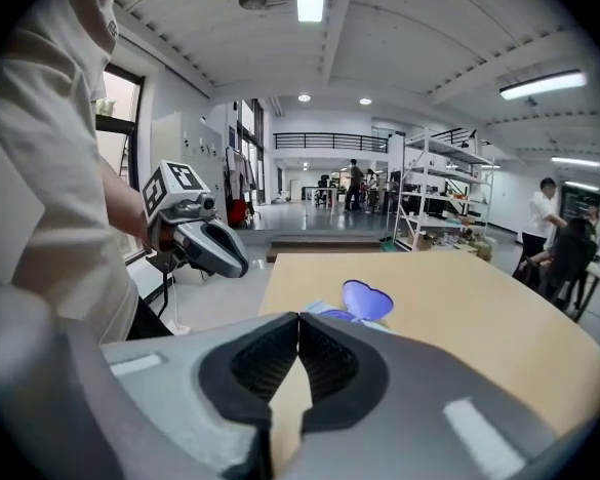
the raised purple lid seen at (366, 302) depth value (mm) ... 290
point (201, 315) depth from viewpoint (mm) ... 1218
greater camera distance (point (412, 167), the wet wipe pack seen at (316, 308)) ... point (412, 167)
depth at point (208, 241) (mm) ... 191
farther item, point (191, 324) vs point (182, 176) ... point (191, 324)
distance between the raised purple lid seen at (366, 302) and point (236, 221) (mm) ... 2934
camera range to point (240, 203) (mm) ... 2836
estimated depth of point (236, 221) (mm) ... 2840
